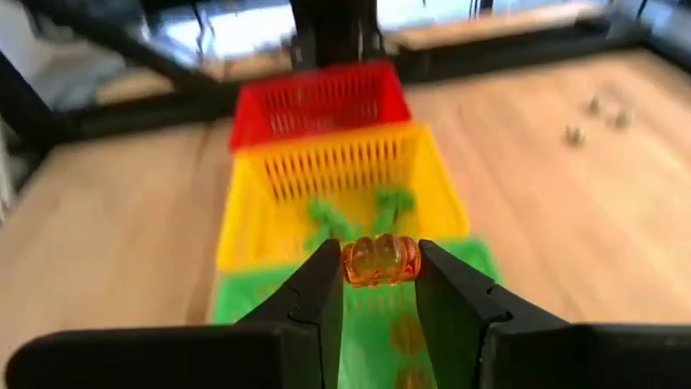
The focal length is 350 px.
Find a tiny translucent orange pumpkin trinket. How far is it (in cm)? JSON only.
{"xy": [380, 259], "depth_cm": 9.5}
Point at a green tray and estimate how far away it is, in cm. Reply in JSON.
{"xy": [384, 360], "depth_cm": 20.9}
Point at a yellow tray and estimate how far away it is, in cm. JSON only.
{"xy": [335, 166], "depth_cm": 29.1}
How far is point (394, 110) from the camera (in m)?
0.326
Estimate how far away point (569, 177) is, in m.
0.297
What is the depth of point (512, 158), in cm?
32.1
